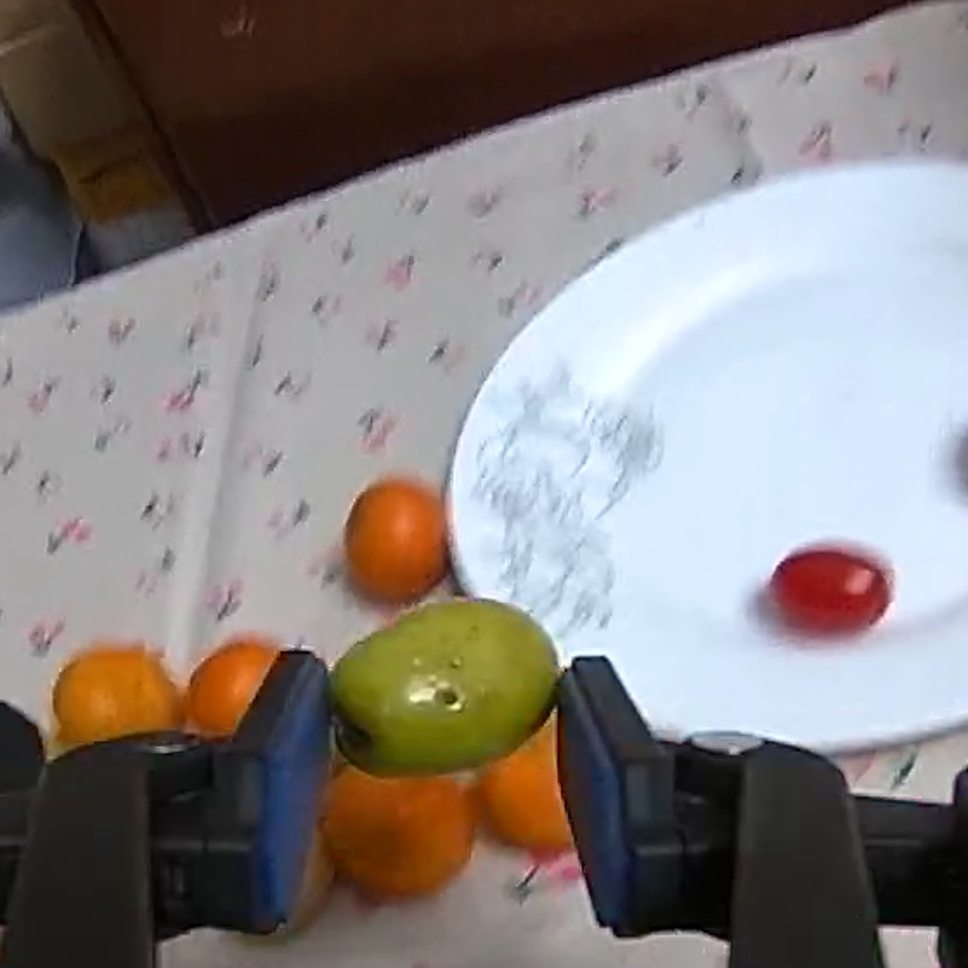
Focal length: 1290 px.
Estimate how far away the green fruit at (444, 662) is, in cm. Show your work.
Physical size: about 2.0 cm
Edges: (438, 603), (455, 770)
Size in pixels = sqrt((455 - 438)^2 + (770 - 603)^2) = 168 px
Distance = focal length * physical size / size in pixels = 1290 * 2.0 / 168 = 15.4 cm
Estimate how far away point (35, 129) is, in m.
0.715
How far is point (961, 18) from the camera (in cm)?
43.4
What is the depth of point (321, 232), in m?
0.492
